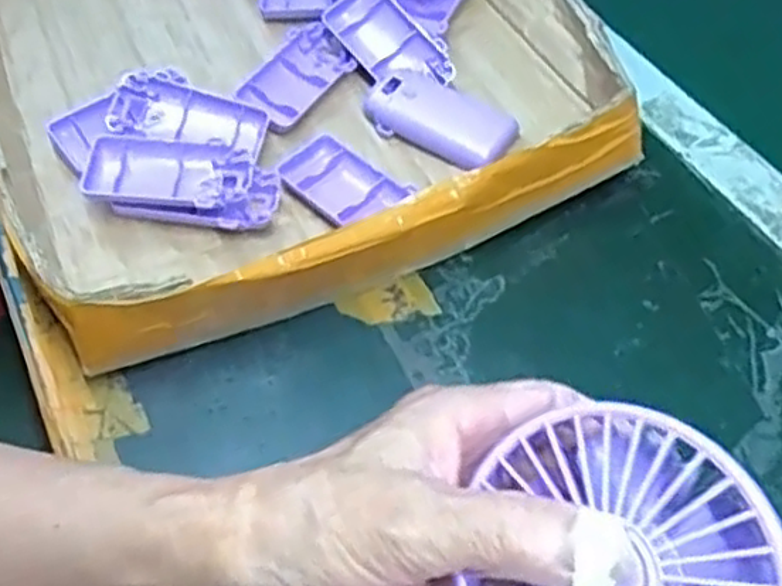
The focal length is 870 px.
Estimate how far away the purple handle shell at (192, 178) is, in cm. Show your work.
Opposite edges: (83, 173), (280, 200)
Real span: about 11.6 cm
Apparent span = sqrt((280 - 83)^2 + (200 - 173)^2) = 199 px
Distance = focal length * real span / apparent span = 870 * 11.6 / 199 = 50.7 cm
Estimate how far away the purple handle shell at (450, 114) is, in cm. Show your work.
Opposite edges: (369, 89), (508, 150)
Real span: about 9.4 cm
Apparent span = sqrt((508 - 369)^2 + (150 - 89)^2) = 152 px
Distance = focal length * real span / apparent span = 870 * 9.4 / 152 = 53.8 cm
